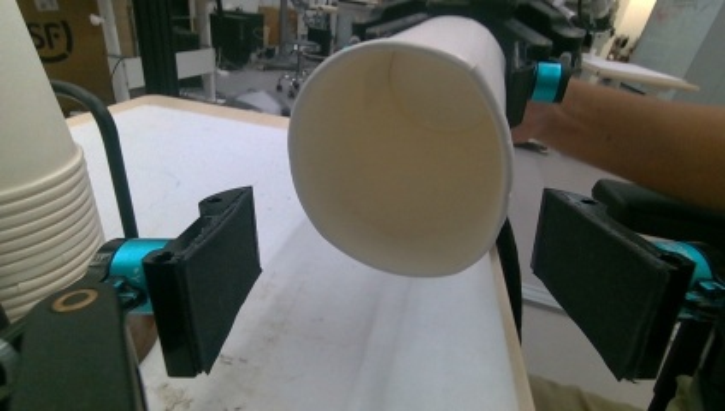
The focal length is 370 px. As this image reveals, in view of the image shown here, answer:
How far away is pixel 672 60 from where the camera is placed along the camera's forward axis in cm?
299.8

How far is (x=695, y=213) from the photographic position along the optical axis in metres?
0.309

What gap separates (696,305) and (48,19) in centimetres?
277.2

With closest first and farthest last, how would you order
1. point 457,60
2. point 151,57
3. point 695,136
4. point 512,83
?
point 457,60, point 512,83, point 695,136, point 151,57

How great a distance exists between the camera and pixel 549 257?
3.77 inches

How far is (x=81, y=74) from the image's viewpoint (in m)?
2.178

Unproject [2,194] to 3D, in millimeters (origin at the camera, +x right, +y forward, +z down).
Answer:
(-131, 135, -4)

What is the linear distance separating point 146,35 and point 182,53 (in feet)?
4.257

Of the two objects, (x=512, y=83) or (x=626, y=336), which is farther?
(x=512, y=83)

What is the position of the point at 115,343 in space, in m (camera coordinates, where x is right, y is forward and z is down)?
(-0.035, 0.052, 0.019)

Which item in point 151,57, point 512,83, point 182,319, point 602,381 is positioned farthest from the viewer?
point 151,57

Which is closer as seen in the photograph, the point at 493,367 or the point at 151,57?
the point at 493,367

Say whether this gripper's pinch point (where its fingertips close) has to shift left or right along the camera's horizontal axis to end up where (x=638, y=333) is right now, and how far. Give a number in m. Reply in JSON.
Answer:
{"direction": "right", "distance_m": 0.042}

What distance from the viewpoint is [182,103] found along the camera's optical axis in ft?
1.960

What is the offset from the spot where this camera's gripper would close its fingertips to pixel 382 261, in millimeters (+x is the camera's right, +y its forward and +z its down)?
(-3, 19, 12)

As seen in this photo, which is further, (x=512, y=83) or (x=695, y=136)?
(x=695, y=136)

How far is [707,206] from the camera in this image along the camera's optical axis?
0.295 m

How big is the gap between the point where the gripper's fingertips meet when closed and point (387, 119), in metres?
0.058

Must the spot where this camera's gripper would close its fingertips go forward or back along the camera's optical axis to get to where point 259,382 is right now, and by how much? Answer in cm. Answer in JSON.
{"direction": "forward", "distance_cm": 8.3}

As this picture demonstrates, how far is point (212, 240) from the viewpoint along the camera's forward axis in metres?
0.077

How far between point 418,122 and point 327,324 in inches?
5.66

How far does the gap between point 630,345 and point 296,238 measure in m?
0.267

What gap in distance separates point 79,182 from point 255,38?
415.7 centimetres

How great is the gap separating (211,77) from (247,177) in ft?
8.806

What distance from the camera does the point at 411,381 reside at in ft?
0.686

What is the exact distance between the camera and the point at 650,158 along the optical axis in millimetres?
287

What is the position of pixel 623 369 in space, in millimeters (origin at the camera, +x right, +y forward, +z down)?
(51, 72, 32)
